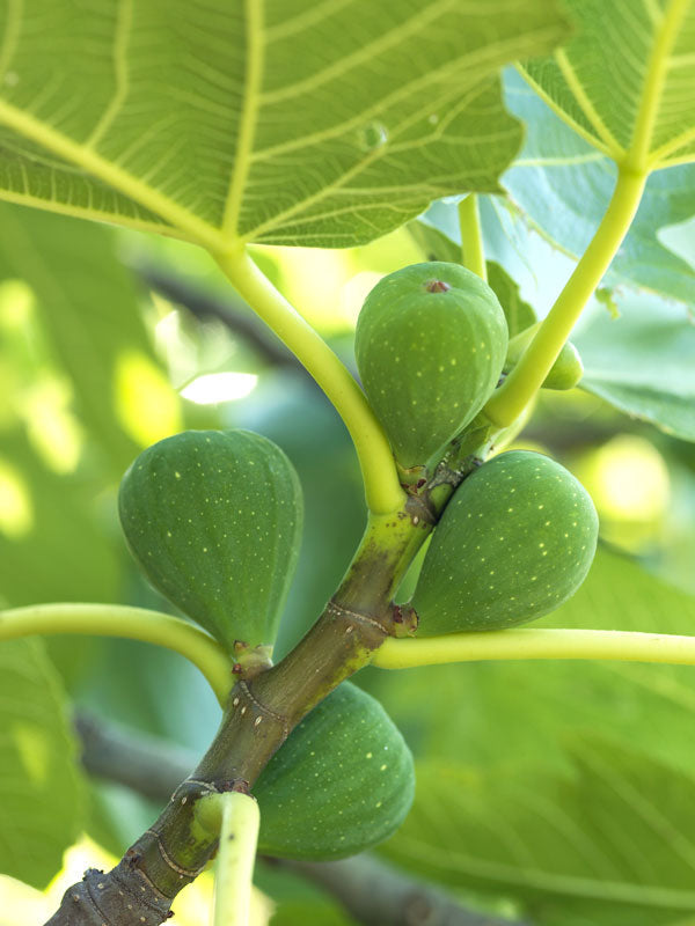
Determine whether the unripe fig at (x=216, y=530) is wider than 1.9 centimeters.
Yes

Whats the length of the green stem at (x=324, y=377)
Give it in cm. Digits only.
5.8

